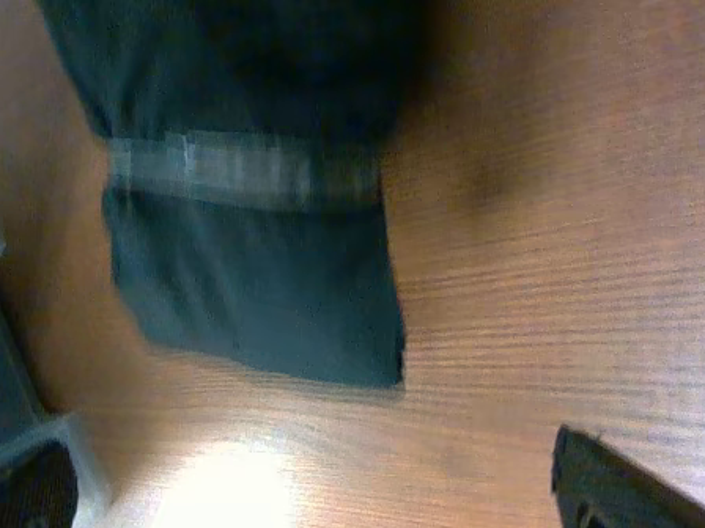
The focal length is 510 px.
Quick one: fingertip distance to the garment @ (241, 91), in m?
Approx. 0.100 meters
